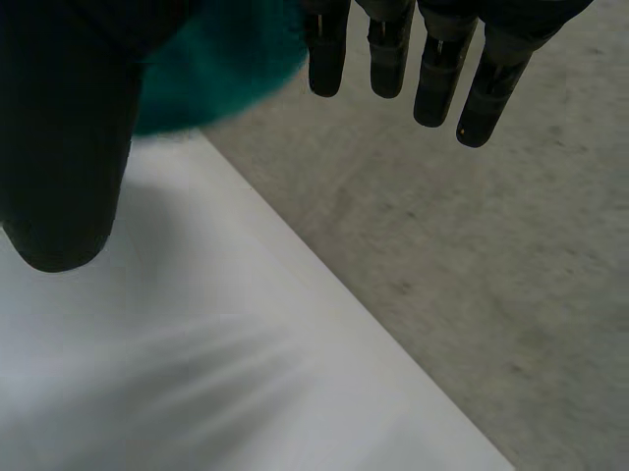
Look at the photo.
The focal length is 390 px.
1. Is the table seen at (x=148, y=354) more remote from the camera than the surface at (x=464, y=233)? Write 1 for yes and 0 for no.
0
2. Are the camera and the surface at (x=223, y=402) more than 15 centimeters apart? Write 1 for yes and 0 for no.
1
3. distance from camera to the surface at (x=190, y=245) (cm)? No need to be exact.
~39 centimeters.
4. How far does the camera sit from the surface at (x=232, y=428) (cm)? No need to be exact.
~25 centimeters.
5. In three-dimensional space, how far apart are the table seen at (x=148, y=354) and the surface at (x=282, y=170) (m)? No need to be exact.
~0.53 meters.
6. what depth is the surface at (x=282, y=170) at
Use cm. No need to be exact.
~74 centimeters.
